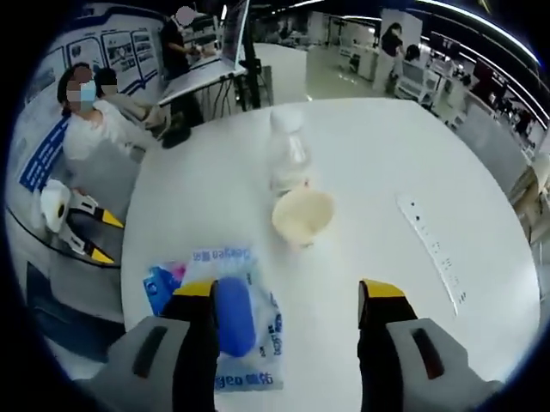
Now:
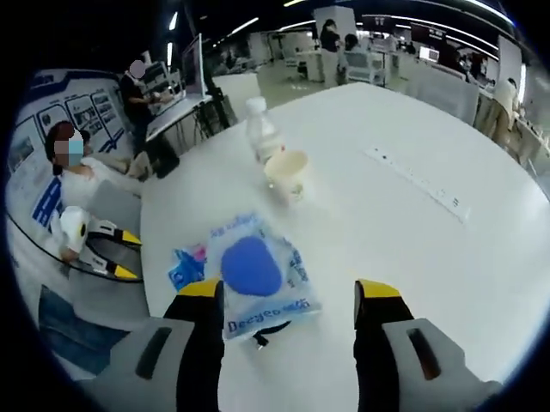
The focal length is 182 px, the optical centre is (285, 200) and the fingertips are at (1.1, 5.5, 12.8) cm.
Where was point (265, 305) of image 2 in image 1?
[230, 367]
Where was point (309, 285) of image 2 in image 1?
[280, 359]
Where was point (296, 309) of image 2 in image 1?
[259, 383]
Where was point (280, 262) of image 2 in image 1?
[258, 322]
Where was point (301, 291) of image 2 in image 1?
[269, 364]
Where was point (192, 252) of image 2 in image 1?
[170, 269]
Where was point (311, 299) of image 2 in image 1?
[276, 377]
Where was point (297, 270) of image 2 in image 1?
[273, 340]
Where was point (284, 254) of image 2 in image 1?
[266, 314]
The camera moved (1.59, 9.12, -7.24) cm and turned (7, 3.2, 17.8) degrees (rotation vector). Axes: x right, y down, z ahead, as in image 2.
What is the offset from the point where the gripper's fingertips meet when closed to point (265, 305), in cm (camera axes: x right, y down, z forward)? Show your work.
Match in image 1: (230, 367)
Lens distortion: too large to triangulate
Estimated depth ≈ 17.4 cm
Right of the camera ≈ -2.2 cm
Down from the camera ≈ 11.5 cm
Offset = (right, down, depth) - fingertips = (-2.2, 11.5, 17.4) - (1.1, 5.5, 12.8) = (-3.3, 6.0, 4.6) cm
Between the fingers? no
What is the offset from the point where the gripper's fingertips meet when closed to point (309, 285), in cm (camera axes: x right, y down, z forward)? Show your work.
Match in image 1: (280, 359)
Lens distortion: too large to triangulate
Estimated depth ≈ 19.7 cm
Right of the camera ≈ 2.9 cm
Down from the camera ≈ 10.1 cm
Offset = (right, down, depth) - fingertips = (2.9, 10.1, 19.7) - (1.1, 5.5, 12.8) = (1.8, 4.6, 6.9) cm
Between the fingers? no
